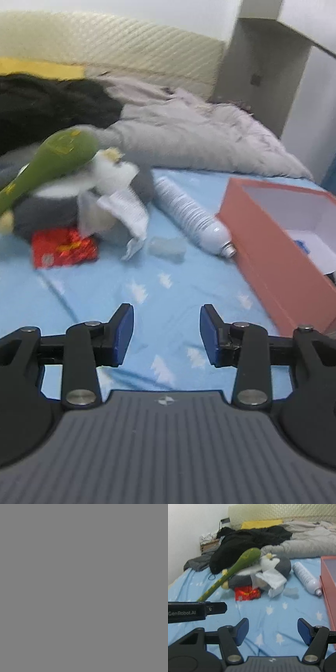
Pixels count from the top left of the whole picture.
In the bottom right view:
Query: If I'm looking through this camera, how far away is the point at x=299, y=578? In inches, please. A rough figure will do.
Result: Approximately 21 in.
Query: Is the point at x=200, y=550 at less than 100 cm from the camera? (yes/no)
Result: No.
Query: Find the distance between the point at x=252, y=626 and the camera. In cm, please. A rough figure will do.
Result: Approximately 38 cm.
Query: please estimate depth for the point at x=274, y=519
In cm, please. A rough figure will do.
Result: Approximately 179 cm.
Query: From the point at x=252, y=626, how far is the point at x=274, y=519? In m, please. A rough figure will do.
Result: Approximately 1.85 m.
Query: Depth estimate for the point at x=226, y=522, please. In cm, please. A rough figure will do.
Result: Approximately 207 cm.
